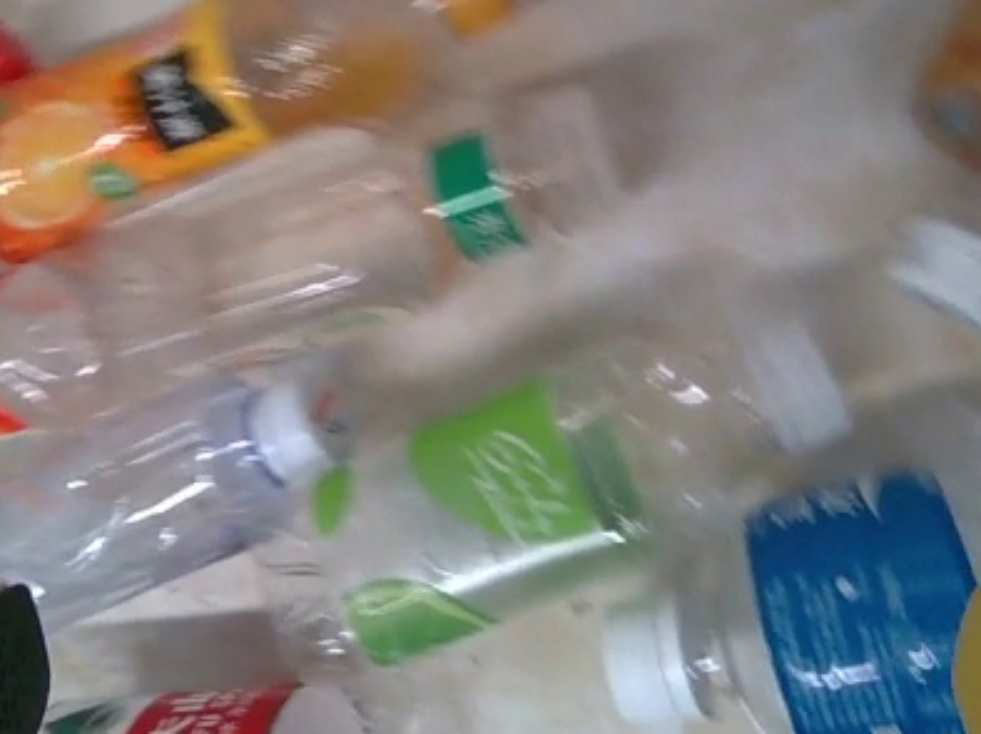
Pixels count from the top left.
Operator: If the orange juice bottle at pixel (329,36) were dragged vertically to the bottom of the photo, would the bottom-left quarter contain it?
Robot: yes
Operator: Trimming one side off the image so that the orange juice bottle at pixel (329,36) stays in, which side goes, the left or right?
Robot: right
